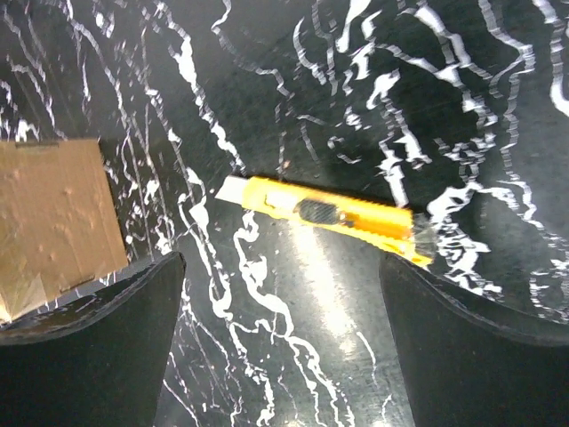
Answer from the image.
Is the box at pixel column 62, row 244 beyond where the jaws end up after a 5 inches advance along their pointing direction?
no

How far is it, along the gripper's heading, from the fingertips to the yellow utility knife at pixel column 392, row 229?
Roughly 1.9 inches ahead of the tips.

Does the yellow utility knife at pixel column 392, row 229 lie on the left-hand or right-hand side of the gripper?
Easy: right.

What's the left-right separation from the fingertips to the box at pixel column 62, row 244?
It's 6.4 inches left.

